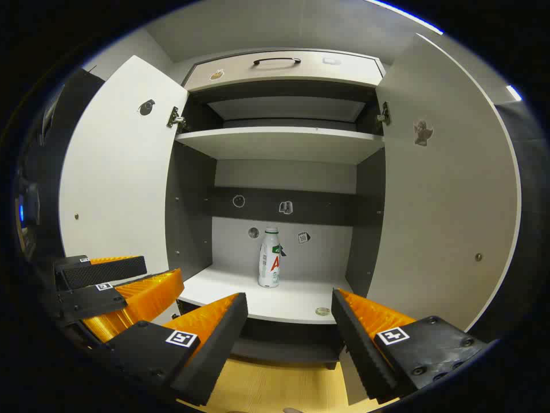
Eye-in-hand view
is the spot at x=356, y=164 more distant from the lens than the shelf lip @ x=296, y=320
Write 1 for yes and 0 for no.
1
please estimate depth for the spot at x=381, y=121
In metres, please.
The camera is 0.297 m from the spot at x=381, y=121.
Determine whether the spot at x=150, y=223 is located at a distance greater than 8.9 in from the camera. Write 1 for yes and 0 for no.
1
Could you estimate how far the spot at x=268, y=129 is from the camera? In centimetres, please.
It's 35.7 cm away.
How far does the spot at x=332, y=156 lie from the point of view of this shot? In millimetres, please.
494 mm from the camera.
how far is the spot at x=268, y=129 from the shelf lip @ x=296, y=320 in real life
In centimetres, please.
About 47.8 cm.
